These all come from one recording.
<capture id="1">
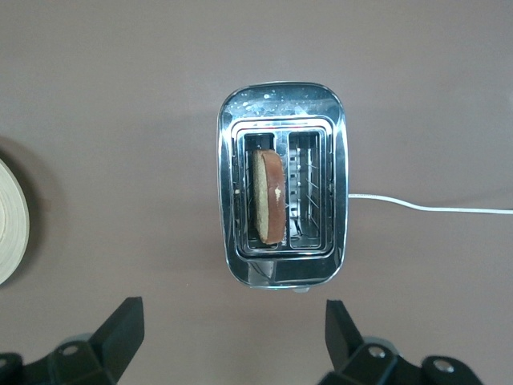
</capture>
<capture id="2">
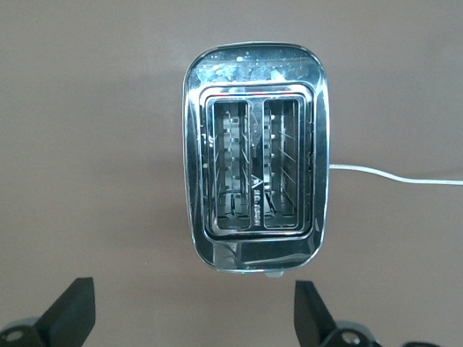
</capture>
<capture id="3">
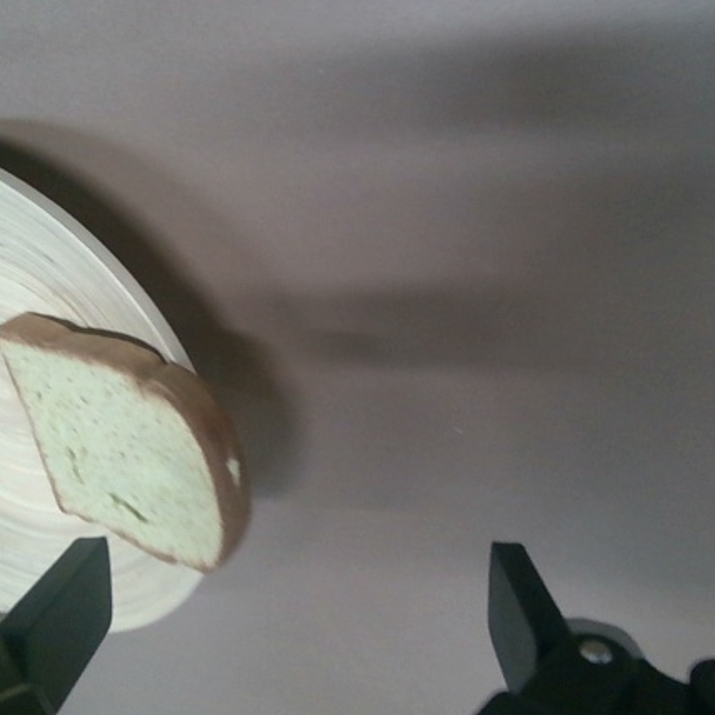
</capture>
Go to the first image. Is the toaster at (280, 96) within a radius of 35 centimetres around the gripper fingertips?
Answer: yes
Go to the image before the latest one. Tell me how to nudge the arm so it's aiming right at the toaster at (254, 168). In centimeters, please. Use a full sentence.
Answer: Depth aside, aligning with the toaster at (254, 168) needs a move of 5.0 centimetres to the right and 3.1 centimetres up.
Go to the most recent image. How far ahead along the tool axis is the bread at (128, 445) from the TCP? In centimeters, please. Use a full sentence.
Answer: Depth-wise, along the approach, the bread at (128, 445) lies in front of the fingers by 13.0 centimetres.
